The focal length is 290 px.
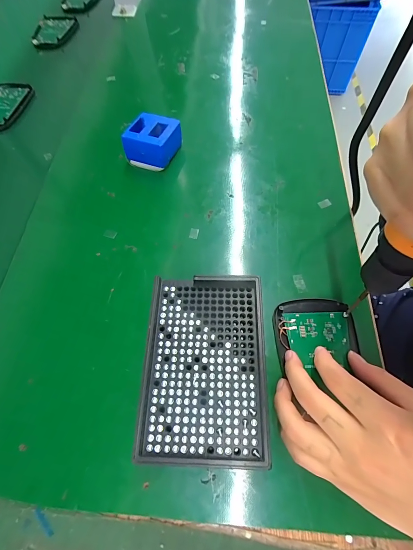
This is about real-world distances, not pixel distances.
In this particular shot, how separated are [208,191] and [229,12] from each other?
1.399 ft

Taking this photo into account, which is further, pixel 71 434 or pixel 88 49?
pixel 88 49

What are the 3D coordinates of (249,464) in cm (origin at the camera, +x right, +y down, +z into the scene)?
(2.7, 12.0, 18.3)

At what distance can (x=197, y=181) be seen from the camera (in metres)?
0.325

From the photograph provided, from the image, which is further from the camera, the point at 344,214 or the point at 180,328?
the point at 344,214

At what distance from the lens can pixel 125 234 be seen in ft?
0.978

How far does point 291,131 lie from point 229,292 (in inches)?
9.35

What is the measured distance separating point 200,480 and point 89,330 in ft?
0.484

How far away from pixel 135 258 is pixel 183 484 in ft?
0.623

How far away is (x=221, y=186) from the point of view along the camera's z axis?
318 millimetres

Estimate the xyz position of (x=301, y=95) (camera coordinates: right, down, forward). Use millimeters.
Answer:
(125, -236, 378)

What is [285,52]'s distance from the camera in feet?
1.398

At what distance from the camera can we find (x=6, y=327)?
0.854 feet

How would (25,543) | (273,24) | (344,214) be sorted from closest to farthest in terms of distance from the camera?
(25,543), (344,214), (273,24)

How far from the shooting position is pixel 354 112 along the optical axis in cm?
148.5

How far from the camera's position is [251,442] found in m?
0.195

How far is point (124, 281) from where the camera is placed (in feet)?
0.895

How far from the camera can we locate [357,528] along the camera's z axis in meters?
0.184

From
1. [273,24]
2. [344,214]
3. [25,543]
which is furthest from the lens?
[273,24]

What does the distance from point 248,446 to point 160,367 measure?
82 millimetres

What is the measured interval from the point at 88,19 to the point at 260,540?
2.497ft

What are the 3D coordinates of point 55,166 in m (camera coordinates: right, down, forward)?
(-0.191, -0.137, 0.364)

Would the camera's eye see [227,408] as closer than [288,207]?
Yes
